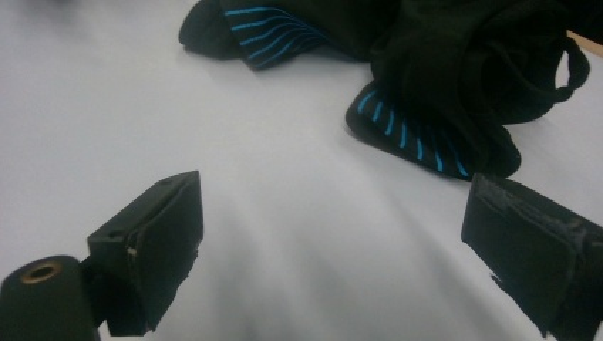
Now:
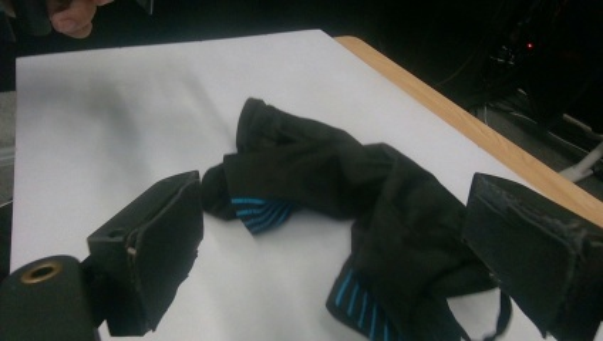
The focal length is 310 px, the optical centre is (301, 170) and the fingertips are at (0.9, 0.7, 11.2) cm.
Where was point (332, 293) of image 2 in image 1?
[351, 106]
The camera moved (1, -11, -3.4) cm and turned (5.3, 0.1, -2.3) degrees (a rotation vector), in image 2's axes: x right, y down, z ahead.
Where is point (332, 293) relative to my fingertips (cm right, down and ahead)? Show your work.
In image 1: (351, 106)
Lens distortion: small
Without the rotation = (351, 106) rotated by (-5.3, -0.1, 2.3) degrees = (352, 137)
Shift in y = 137 - 293 = -156 px
Pixels from centre = 137 - 170 = -33 px
Depth = (focal length × move down - pixels from centre × move ahead) / shift = (310 × (-11) - (-33) × (-3.4)) / (-156) = (-3410 - 112.2) / (-156) = -3522.2 / (-156) = 22.6 cm
Right of the camera = (x - centre x) × depth / focal length = (332 - 301) × 22.6 / 310 = 2.3 cm
Down from the camera = (y - centre y) × depth / focal length = (293 - 170) × 22.6 / 310 = 9.0 cm
Offset = (right, down, depth) - fingertips = (2.3, 9.0, 22.6) - (0.9, 0.7, 11.2) = (1.4, 8.3, 11.4) cm
If I closed now, would that point be between the fingertips? no
